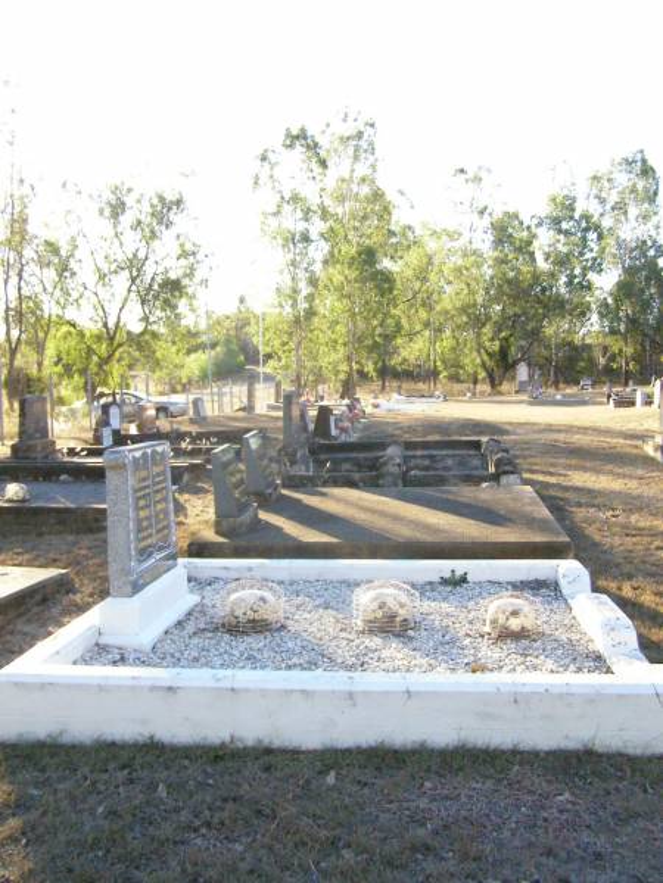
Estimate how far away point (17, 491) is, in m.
10.09
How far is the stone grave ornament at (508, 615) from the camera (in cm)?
483.6
